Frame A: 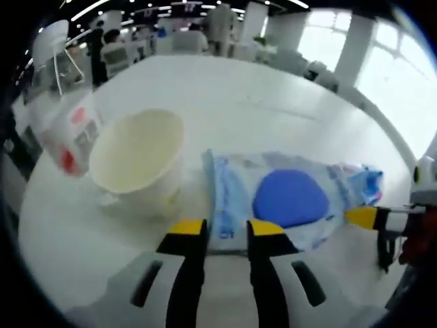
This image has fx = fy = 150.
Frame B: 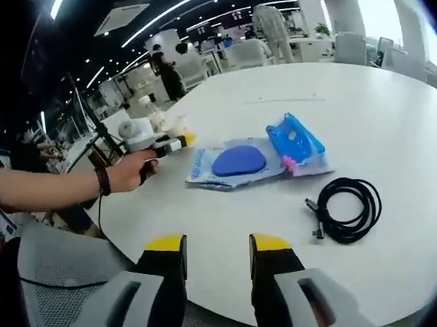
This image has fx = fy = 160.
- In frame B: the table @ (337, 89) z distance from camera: 0.432 m
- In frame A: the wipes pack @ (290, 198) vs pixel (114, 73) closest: the wipes pack @ (290, 198)
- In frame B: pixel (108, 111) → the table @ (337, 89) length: 6.342 m
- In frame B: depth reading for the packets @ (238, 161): 0.322 m
